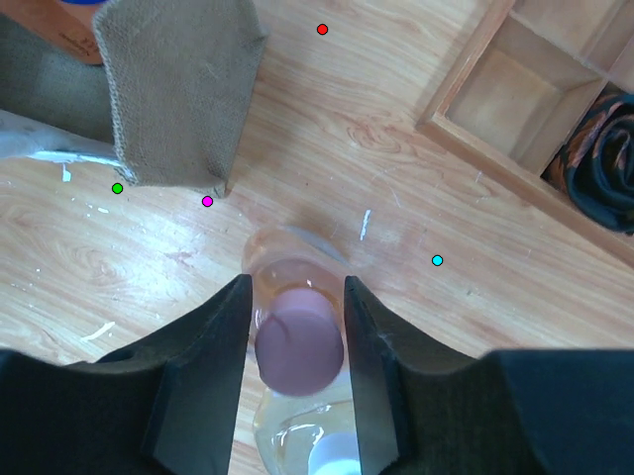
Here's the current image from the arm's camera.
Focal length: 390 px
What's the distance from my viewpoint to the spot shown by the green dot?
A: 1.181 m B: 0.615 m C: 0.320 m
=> C
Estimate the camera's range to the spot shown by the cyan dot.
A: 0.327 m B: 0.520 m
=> A
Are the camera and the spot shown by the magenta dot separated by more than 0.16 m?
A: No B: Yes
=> B
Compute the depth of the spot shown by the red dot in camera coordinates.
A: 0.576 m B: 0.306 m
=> B
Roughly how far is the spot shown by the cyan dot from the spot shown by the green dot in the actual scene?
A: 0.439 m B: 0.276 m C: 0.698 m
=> B
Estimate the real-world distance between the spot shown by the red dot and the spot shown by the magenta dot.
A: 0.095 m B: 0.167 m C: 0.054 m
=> B
